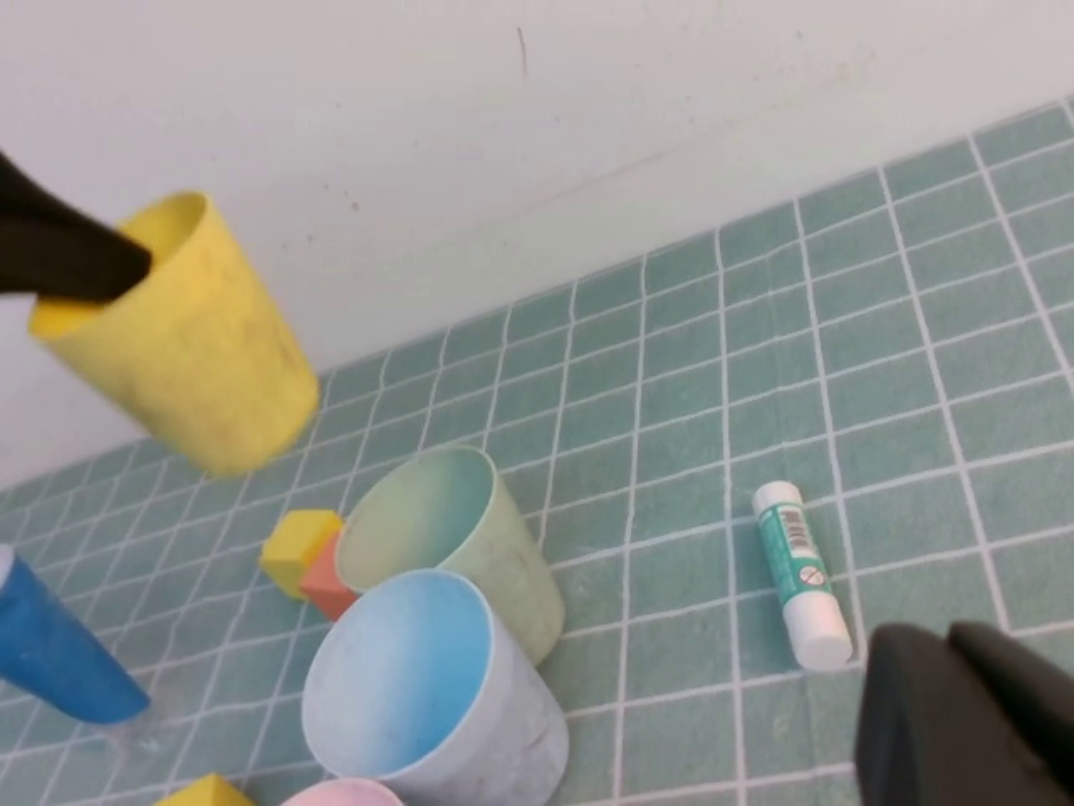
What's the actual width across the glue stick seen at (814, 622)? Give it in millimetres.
19 mm
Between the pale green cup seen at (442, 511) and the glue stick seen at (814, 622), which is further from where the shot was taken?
the pale green cup
